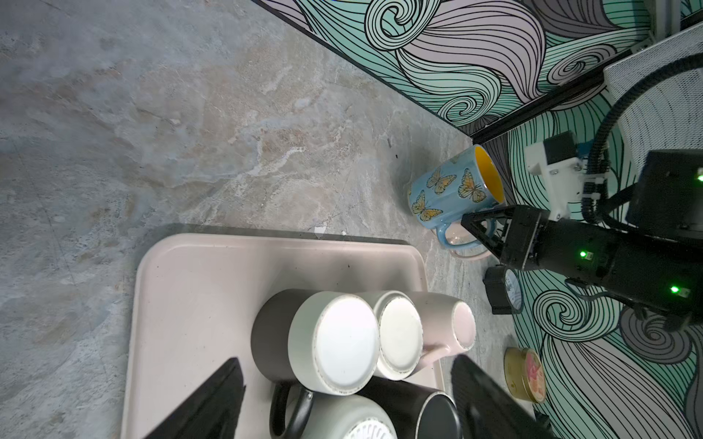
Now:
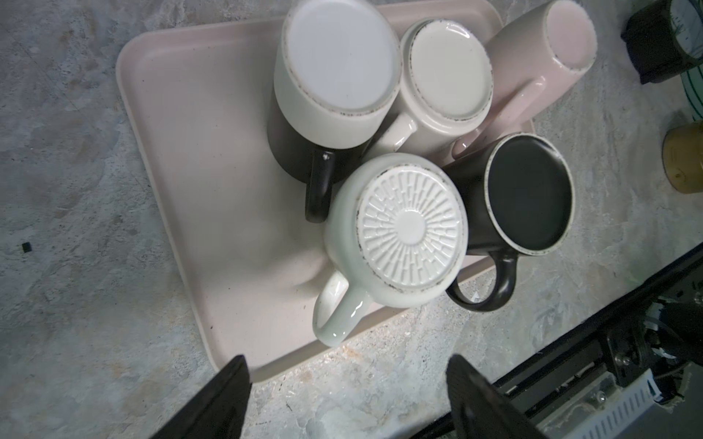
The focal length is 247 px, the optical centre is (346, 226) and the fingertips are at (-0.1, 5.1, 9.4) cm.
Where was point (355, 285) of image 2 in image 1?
out of view
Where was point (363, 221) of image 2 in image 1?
out of view
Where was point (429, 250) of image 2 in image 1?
out of view
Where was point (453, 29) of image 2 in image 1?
[405, 305]
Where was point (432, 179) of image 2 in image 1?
[383, 430]
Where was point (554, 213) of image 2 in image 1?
out of view
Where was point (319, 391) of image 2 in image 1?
out of view
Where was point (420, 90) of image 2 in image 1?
[382, 349]
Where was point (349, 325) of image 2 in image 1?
out of view
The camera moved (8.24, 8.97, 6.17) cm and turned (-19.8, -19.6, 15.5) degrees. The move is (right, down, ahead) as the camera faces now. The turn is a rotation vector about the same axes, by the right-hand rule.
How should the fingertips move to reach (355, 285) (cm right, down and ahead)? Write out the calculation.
Match in image 1: out of view, so can't triangulate
Depth ≈ 14.6 cm
Right of the camera ≈ 0.5 cm
Down from the camera ≈ 3.3 cm
Offset = (right, down, depth) - fingertips = (0.5, 3.3, 14.6) - (-0.1, 5.1, 9.4) = (0.6, -1.8, 5.2) cm
Is that point where the fingertips would close? no
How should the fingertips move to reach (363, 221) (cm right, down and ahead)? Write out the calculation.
Match in image 1: out of view, so can't triangulate
Depth ≈ 14.2 cm
Right of the camera = (x - centre x) · depth / focal length = (363 - 346) · 14.2 / 247 = 1.0 cm
Down from the camera = (y - centre y) · depth / focal length = (221 - 226) · 14.2 / 247 = -0.3 cm
Offset = (right, down, depth) - fingertips = (1.0, -0.3, 14.2) - (-0.1, 5.1, 9.4) = (1.1, -5.4, 4.8) cm
Is that point where the fingertips would close? no
